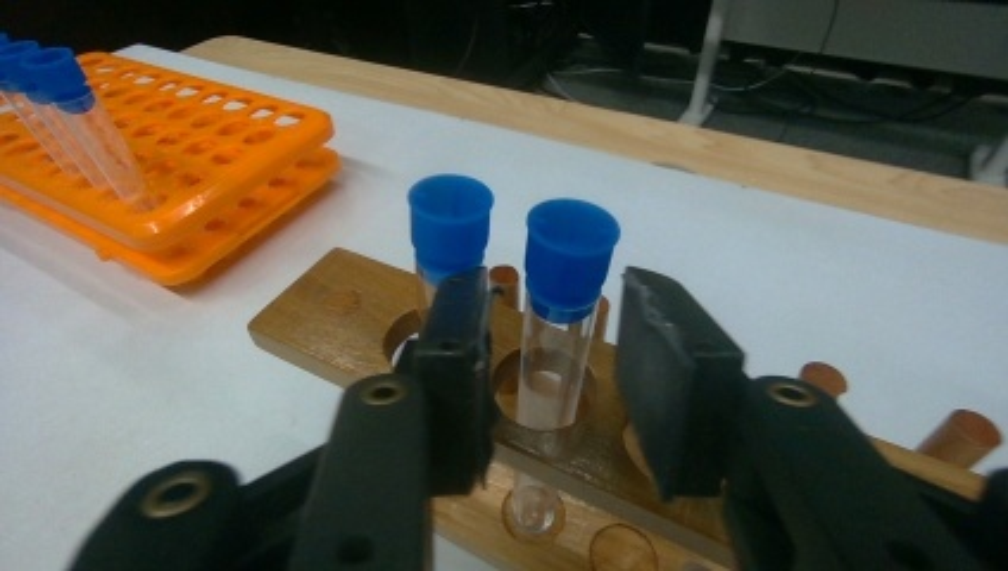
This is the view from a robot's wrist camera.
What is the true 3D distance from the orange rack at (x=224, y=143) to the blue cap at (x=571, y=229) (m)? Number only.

0.25

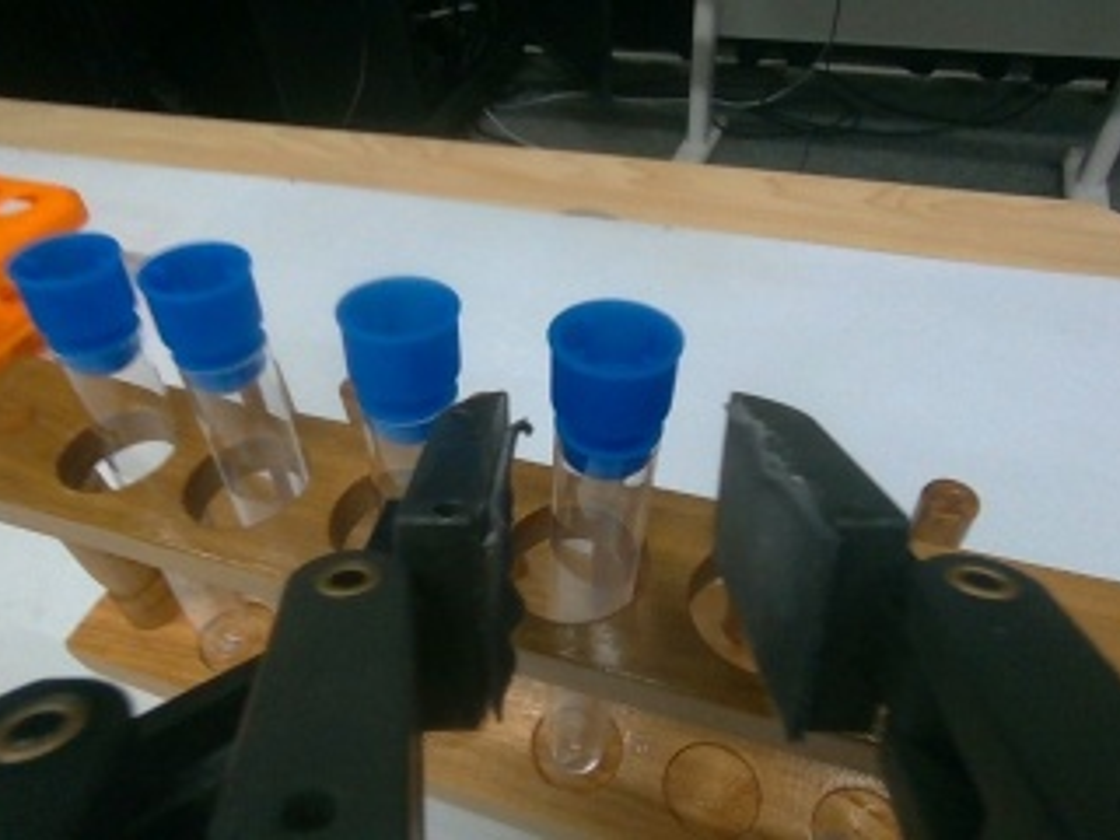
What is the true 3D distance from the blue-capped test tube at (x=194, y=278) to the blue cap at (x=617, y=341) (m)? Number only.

0.07

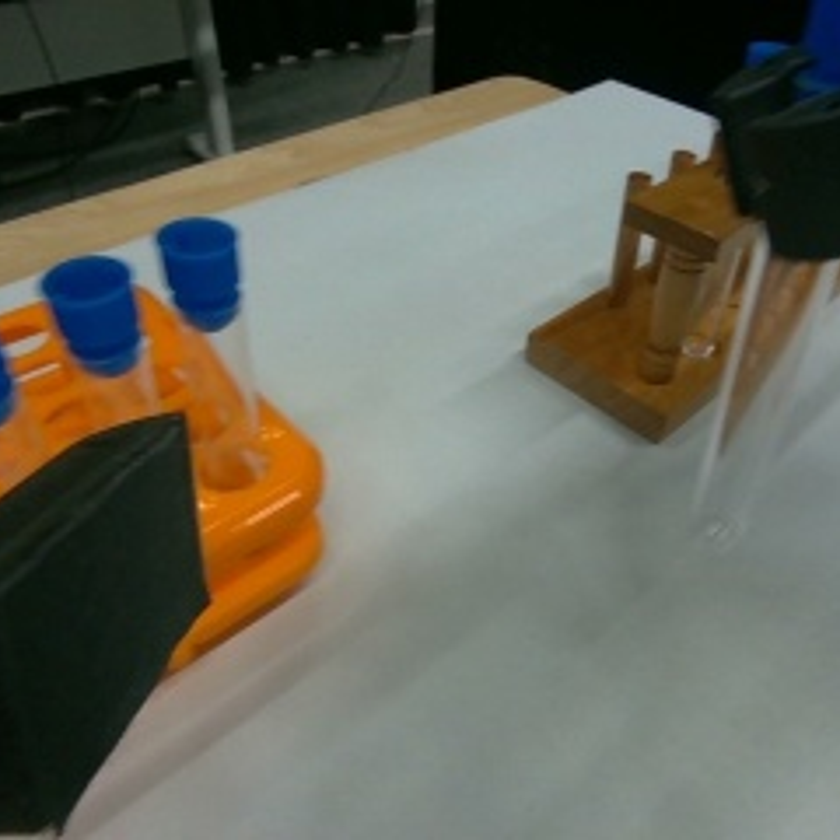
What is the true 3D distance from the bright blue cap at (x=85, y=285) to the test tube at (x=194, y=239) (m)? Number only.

0.02

